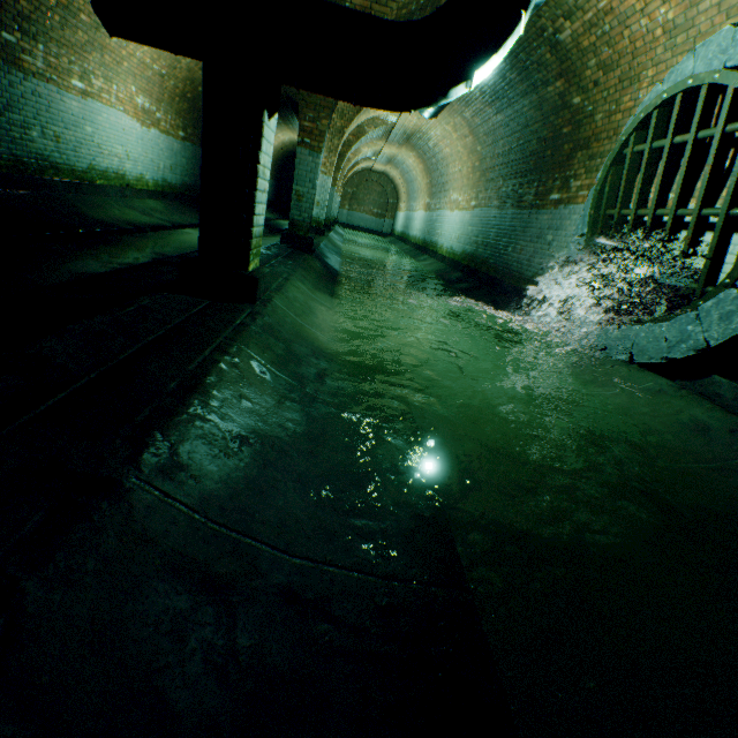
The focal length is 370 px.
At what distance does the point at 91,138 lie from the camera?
8047 mm

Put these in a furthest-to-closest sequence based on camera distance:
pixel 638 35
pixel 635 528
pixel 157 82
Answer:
pixel 157 82 → pixel 638 35 → pixel 635 528

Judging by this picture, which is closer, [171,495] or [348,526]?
[171,495]

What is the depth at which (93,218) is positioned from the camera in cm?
724

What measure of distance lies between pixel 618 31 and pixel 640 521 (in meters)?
6.23

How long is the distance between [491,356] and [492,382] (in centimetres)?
105

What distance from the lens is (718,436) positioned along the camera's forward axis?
10.3 ft

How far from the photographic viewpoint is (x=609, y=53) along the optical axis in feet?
17.1

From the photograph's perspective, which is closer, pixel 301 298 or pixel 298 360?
pixel 298 360

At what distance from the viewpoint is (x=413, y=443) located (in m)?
2.33

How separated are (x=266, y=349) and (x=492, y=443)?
1817 millimetres

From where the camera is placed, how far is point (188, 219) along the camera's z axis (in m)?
11.1

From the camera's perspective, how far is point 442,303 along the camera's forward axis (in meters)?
8.12

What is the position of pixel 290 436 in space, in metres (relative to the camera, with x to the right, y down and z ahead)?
(-0.41, 0.35, 1.90)

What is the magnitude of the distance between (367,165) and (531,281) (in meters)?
22.7

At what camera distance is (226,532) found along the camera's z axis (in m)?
1.23

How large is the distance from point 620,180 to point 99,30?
10027 mm

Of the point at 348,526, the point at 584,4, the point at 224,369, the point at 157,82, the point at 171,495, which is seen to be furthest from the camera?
the point at 157,82

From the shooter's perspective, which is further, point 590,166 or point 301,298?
point 590,166

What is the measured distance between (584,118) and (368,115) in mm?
7775

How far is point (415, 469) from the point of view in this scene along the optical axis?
2074mm

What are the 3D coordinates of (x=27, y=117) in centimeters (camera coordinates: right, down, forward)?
(-594, -438, 641)

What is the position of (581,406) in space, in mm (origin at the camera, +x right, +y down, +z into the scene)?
(2096, 369, 3635)
